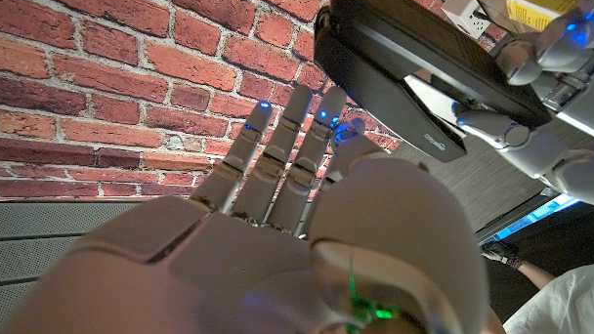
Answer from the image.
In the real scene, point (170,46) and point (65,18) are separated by 15.5 cm, point to point.
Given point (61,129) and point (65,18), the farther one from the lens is point (61,129).
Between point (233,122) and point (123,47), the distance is 27.3 cm.
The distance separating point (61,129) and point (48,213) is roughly 75.4 cm.
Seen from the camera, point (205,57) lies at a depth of 49.8 cm.
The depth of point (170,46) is 46.0 cm.
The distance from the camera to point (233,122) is 63.4 cm.
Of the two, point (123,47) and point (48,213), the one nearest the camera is point (123,47).
